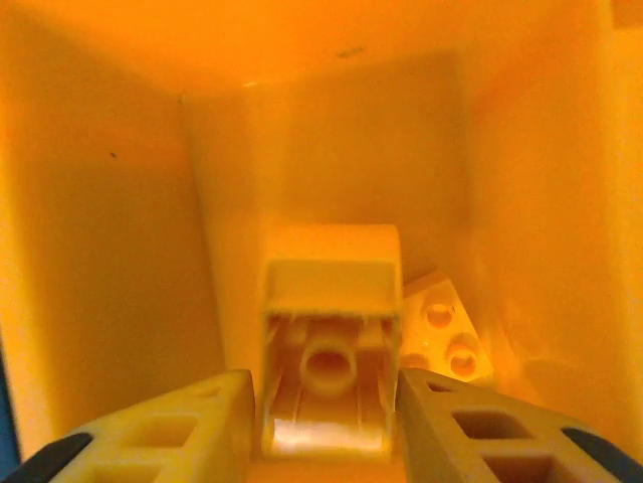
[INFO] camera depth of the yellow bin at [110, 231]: 4.0 inches.
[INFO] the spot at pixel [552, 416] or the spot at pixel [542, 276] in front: The spot at pixel [552, 416].
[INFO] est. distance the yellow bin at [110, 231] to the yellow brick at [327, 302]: 2.4 inches.
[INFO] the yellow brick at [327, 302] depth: 3.1 inches.
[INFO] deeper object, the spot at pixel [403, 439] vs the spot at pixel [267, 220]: The spot at pixel [267, 220].
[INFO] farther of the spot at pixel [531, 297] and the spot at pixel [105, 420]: The spot at pixel [531, 297].
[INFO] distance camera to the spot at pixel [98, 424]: 2.6 inches.
